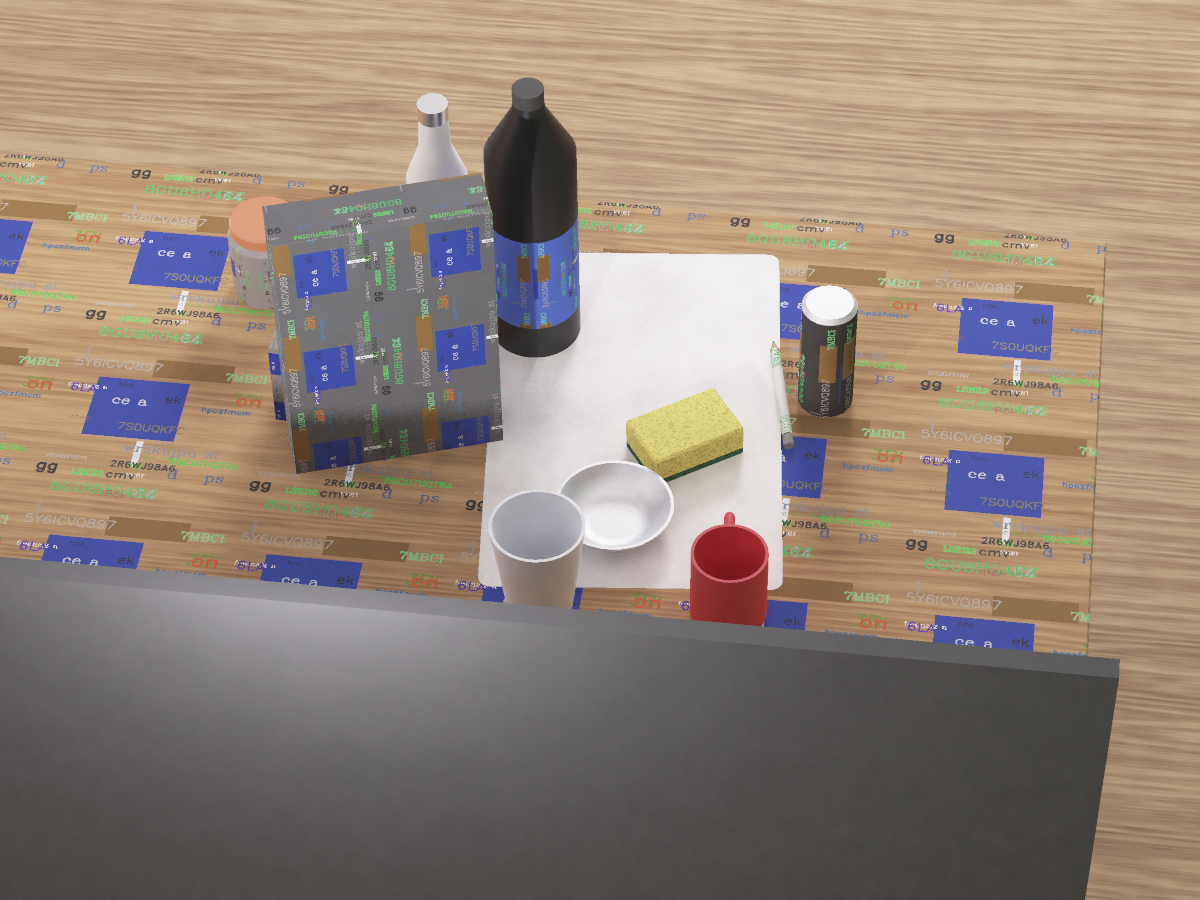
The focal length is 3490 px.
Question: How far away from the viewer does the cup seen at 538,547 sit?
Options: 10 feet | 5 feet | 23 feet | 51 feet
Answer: 10 feet

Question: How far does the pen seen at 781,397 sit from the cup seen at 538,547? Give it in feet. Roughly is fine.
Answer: 1 foot

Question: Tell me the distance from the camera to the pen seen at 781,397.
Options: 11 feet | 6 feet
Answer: 11 feet

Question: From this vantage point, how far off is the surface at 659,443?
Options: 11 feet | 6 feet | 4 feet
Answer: 11 feet

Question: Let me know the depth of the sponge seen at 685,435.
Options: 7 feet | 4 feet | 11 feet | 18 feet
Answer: 11 feet

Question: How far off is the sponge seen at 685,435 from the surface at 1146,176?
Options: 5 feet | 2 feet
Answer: 5 feet

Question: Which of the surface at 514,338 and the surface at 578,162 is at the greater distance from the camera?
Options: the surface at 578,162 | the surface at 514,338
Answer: the surface at 578,162

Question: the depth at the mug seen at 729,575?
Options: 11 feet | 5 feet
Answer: 11 feet

